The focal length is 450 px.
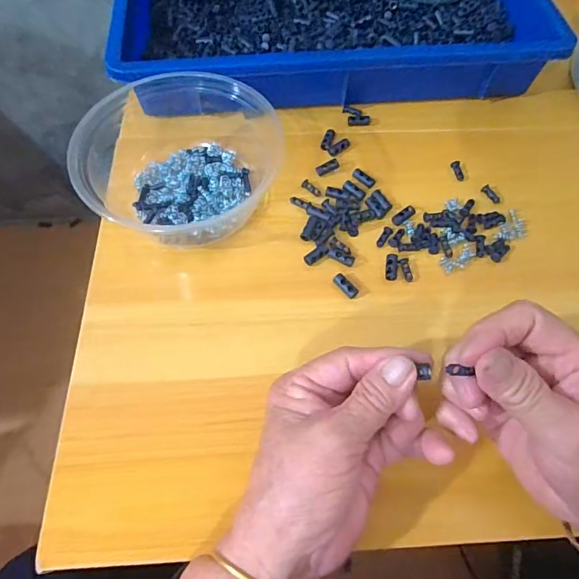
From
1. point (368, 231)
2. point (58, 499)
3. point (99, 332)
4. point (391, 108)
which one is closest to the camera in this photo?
point (58, 499)

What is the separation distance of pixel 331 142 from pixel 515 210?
15.3 cm

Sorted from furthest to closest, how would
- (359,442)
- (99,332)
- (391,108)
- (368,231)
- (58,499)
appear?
(391,108) > (368,231) > (99,332) > (58,499) > (359,442)

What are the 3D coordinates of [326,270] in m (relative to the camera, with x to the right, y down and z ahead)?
(0.026, -0.014, 0.316)

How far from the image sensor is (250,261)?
32.4cm

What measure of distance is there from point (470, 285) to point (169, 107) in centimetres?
27.3

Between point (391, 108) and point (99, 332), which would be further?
point (391, 108)

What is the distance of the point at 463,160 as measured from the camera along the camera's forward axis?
1.182ft

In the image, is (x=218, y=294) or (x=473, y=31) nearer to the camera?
(x=218, y=294)

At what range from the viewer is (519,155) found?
367mm

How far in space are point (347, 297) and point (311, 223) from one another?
6.2cm

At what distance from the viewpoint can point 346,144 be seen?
36.2 centimetres

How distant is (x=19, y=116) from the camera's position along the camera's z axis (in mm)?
712

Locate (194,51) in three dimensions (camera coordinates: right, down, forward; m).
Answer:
(-0.084, -0.212, 0.386)

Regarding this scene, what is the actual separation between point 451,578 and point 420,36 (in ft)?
2.309

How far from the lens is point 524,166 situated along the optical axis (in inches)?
14.22

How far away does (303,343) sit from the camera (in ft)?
0.989

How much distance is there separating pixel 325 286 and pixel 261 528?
157 millimetres

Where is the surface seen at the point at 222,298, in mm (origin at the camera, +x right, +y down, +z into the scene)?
(-47, 6, 317)

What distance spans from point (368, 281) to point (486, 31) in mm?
273

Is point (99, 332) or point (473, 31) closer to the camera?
point (99, 332)

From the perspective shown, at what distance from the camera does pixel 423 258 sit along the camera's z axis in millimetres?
319

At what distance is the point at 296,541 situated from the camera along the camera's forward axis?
0.645ft
